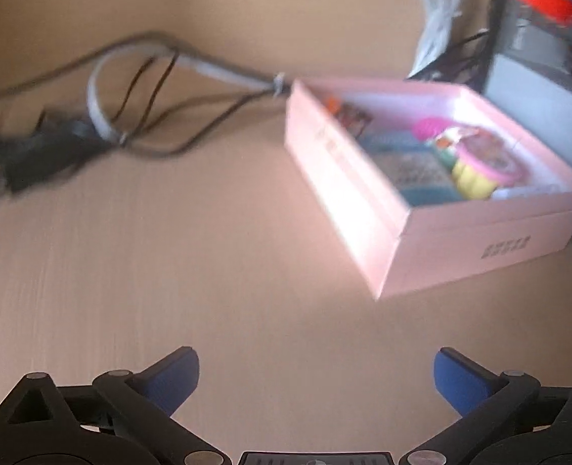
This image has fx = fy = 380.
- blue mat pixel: no blue mat visible
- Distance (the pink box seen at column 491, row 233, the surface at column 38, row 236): 31.4 cm
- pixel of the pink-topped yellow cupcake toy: column 483, row 165
